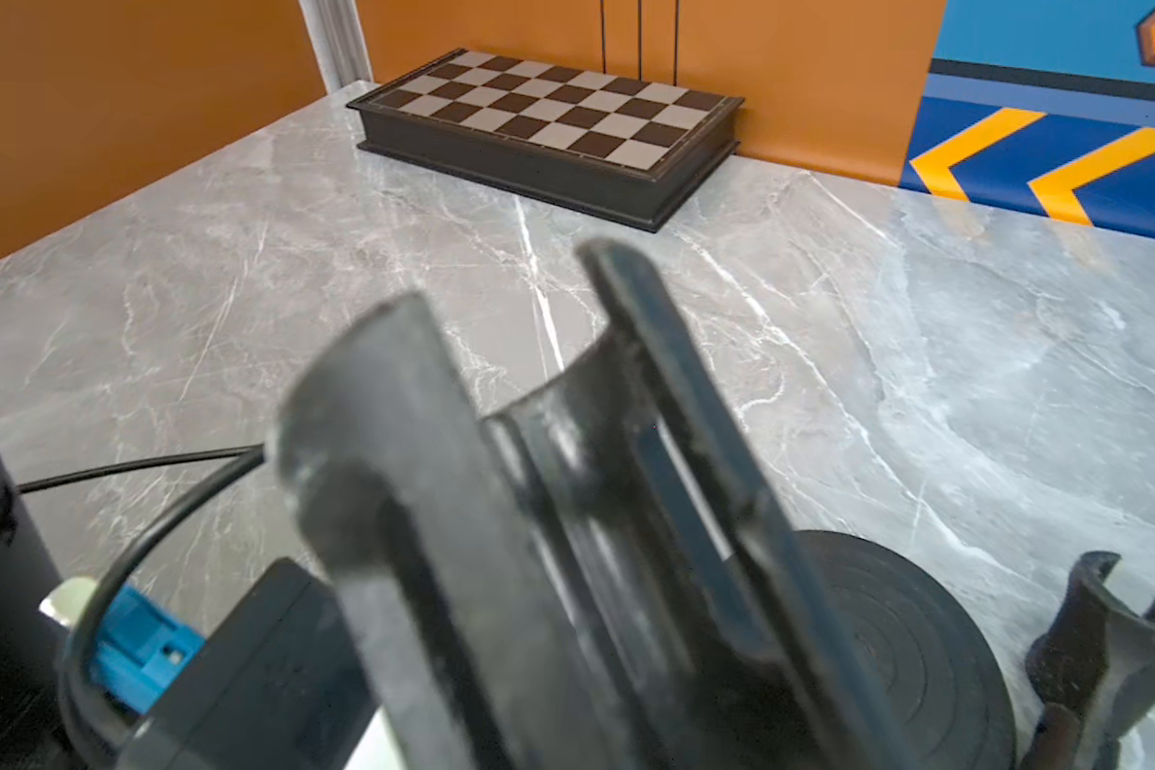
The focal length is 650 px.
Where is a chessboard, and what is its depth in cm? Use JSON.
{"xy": [602, 144], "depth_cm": 49.8}
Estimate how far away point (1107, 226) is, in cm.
47.9
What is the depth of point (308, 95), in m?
0.746
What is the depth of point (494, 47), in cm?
66.3
